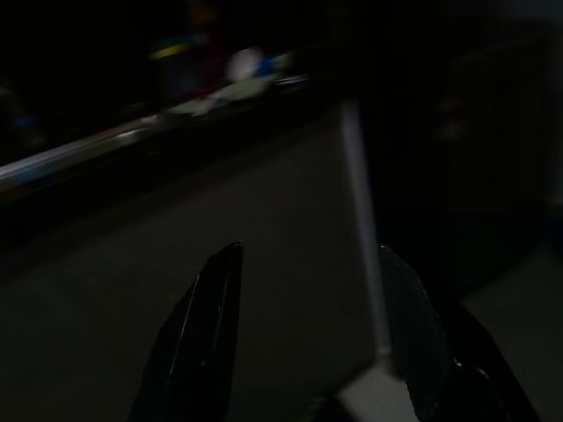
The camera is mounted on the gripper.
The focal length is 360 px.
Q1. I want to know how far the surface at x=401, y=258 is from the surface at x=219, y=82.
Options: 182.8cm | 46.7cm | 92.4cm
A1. 92.4cm

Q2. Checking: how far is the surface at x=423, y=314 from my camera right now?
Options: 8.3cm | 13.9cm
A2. 8.3cm

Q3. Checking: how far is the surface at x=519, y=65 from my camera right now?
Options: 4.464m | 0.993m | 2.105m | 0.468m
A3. 0.993m

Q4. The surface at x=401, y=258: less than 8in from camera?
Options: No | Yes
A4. Yes

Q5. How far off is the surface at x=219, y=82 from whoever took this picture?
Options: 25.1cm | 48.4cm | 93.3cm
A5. 93.3cm

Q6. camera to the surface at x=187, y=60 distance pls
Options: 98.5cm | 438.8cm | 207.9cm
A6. 98.5cm

